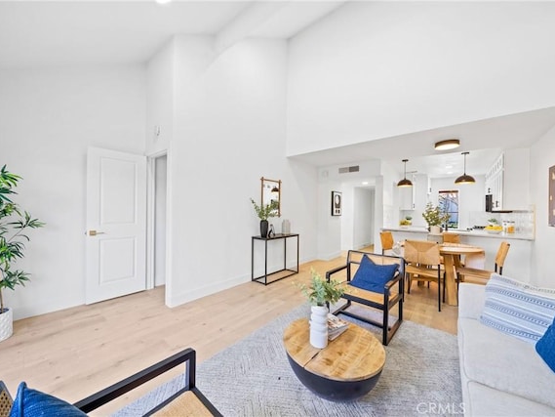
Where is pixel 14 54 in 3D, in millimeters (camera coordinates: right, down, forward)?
(-2614, -1526, 2287)

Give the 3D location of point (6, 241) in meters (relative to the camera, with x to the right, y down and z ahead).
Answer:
(-2.94, 0.36, 2.49)

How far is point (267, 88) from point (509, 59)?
3.27 metres

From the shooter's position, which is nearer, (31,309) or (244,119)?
(31,309)

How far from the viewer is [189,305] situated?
3.12 metres

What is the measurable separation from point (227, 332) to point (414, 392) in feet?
5.42

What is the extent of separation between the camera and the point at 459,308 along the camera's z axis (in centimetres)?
210

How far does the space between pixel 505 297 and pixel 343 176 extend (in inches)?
158

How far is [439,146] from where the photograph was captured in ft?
12.5

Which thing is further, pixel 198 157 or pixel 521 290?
pixel 198 157

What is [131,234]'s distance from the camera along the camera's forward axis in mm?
3384

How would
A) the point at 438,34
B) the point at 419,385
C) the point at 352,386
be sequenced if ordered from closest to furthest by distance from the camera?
the point at 352,386, the point at 419,385, the point at 438,34

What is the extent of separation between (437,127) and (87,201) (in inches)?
179

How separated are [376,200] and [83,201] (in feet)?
17.5

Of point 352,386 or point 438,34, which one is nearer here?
point 352,386

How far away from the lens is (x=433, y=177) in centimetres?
899

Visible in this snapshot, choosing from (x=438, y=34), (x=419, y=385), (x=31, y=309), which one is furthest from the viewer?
(x=438, y=34)

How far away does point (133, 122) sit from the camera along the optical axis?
137 inches

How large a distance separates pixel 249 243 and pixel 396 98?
10.2ft

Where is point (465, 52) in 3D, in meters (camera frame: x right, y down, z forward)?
(2.20, -1.83, 2.98)

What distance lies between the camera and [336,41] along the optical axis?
4.09 metres

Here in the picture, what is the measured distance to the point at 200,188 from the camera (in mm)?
3412

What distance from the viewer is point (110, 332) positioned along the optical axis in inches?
95.6
